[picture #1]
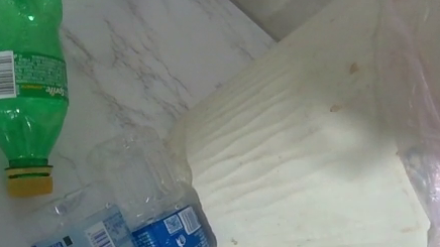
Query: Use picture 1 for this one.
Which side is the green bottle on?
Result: left
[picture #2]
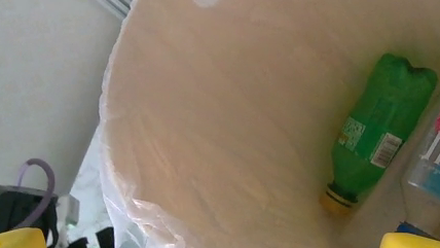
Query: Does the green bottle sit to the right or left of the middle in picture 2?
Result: right
